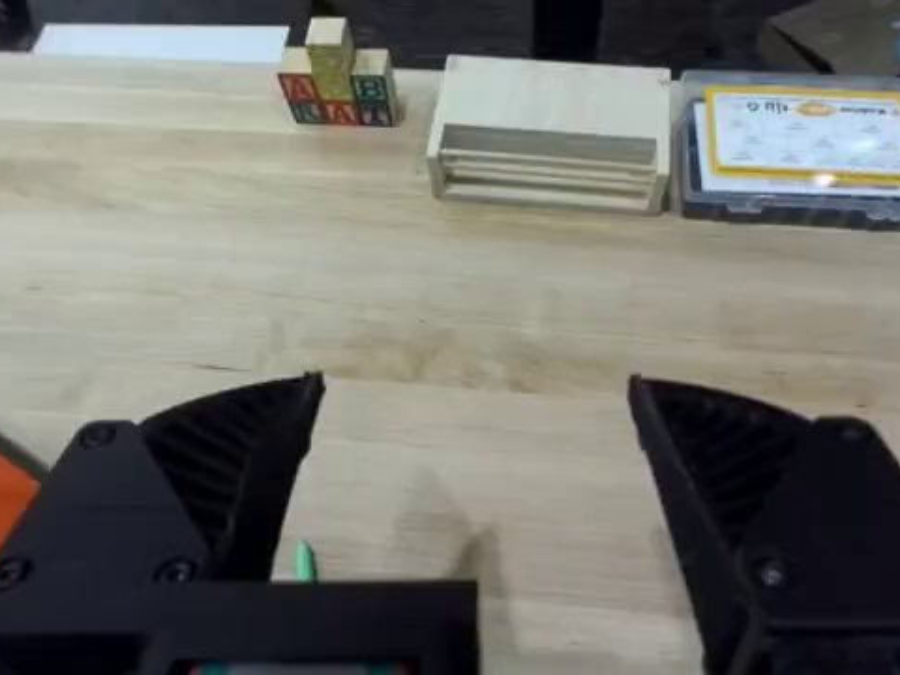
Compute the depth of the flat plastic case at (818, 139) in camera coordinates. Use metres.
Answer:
0.536 m.
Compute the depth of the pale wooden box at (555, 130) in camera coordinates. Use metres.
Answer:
0.535 m.
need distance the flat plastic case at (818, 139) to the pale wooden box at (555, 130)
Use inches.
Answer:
8.1 in.
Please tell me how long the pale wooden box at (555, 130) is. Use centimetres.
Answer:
18.3 cm.
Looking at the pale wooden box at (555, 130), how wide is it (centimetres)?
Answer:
12.0 cm.
